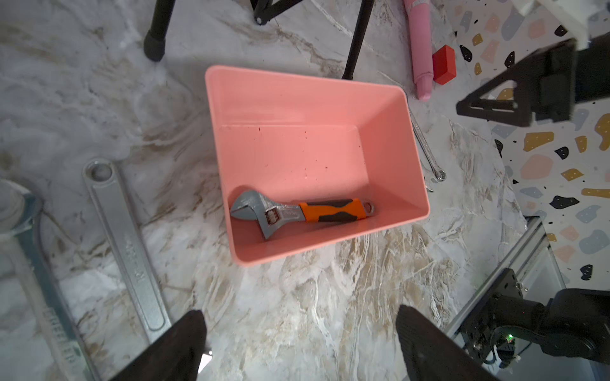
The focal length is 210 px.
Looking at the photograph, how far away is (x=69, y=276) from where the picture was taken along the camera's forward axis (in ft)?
0.591

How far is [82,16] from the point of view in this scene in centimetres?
20.9

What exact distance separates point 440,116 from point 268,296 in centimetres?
45.8

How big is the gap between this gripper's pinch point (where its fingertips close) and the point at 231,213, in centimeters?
16.0

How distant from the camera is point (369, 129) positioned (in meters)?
0.314

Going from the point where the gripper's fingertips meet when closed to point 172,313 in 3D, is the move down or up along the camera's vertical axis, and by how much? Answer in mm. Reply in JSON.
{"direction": "down", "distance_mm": 55}

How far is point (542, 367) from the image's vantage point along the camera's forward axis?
1.528ft

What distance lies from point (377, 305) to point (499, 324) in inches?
10.77

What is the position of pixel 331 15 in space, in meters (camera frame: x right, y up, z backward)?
(0.048, 0.280, -0.351)

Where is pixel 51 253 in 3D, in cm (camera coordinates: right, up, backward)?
(-20.8, -4.4, -17.8)

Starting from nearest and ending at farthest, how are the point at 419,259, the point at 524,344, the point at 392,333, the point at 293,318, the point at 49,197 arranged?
1. the point at 49,197
2. the point at 293,318
3. the point at 392,333
4. the point at 419,259
5. the point at 524,344

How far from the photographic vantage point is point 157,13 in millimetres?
195

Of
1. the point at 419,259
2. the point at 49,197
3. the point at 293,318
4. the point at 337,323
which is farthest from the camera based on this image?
the point at 419,259

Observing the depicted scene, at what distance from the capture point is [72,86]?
198 millimetres

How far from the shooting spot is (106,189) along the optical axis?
193mm

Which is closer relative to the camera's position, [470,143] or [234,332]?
[234,332]

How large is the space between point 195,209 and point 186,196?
0.016 metres

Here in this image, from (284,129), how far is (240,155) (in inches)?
2.69

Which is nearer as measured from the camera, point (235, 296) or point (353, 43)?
point (235, 296)

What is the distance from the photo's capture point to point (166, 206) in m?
0.216

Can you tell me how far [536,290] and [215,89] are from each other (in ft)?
2.448

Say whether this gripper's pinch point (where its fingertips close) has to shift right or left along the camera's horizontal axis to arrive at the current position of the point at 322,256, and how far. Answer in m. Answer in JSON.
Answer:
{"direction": "right", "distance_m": 0.028}

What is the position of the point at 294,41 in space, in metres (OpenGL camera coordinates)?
(-0.010, 0.213, -0.312)

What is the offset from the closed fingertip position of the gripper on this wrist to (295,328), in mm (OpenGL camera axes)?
(-8, -95, -159)

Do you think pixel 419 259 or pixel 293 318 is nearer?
pixel 293 318

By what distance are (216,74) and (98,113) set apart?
0.417ft

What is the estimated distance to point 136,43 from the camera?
0.740 feet
